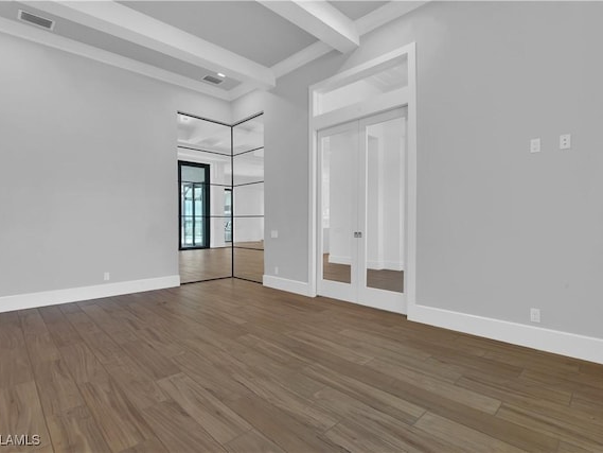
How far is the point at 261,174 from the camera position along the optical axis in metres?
12.3

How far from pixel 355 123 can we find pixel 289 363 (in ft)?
10.1

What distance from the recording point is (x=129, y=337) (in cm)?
294

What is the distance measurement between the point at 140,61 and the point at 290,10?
2897 mm

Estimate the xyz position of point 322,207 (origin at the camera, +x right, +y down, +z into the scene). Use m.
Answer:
(0.31, -0.28, 4.48)

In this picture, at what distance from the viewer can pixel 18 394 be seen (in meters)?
1.99

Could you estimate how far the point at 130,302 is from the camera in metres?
4.19

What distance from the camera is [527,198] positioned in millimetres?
2642

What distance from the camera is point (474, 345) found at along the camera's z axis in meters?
2.68

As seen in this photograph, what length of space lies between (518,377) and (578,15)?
2849 millimetres

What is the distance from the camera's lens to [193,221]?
33.8 feet

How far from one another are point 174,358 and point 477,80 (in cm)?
372

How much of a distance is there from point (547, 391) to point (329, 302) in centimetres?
251

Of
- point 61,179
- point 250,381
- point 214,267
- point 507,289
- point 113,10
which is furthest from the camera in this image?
point 214,267

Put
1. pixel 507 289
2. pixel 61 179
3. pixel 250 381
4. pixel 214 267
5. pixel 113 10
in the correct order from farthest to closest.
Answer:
pixel 214 267
pixel 61 179
pixel 113 10
pixel 507 289
pixel 250 381

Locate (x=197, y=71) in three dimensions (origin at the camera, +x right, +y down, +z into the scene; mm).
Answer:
(-1713, -2557, 5047)

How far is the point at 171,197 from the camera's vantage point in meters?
5.22

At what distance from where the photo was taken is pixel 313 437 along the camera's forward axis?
1566 millimetres

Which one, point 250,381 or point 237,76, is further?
point 237,76

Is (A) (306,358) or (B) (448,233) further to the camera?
(B) (448,233)

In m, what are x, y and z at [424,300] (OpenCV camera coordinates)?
(1.34, 0.81, 3.28)

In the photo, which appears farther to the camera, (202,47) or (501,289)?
(202,47)

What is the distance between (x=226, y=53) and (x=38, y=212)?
3339mm
